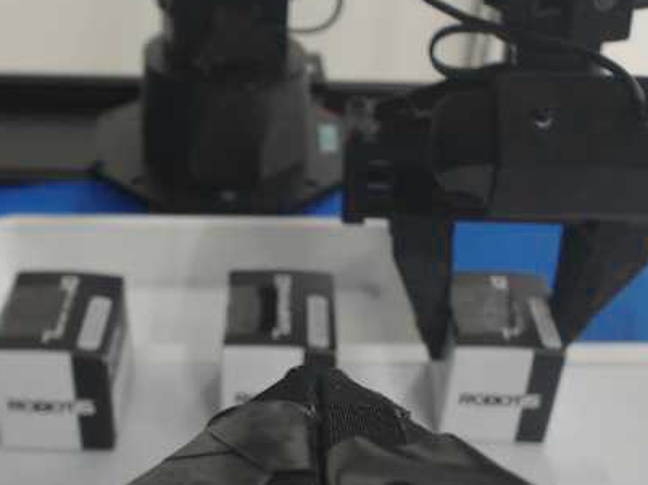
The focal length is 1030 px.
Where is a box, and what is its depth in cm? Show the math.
Pixel: (58, 356)
Edges: (58, 273), (58, 448)
Span in the image = 448 - 273 = 175 px
Real span ≈ 7.6 cm
Depth = focal length · real span / span in the image = 1030 · 7.6 / 175 = 44.7 cm
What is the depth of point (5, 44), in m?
1.546
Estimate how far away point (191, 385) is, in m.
0.484
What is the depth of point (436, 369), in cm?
48.5
